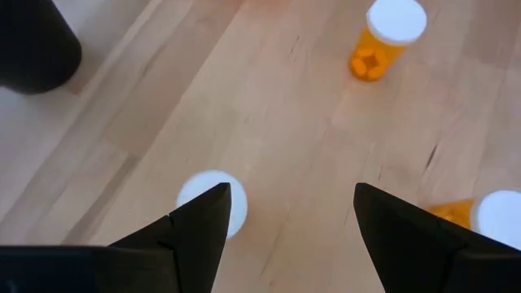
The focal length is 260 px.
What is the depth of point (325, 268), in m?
0.215
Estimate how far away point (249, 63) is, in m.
0.269
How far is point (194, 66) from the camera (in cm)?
26.6
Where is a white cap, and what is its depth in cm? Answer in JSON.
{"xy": [396, 16], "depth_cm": 21.1}
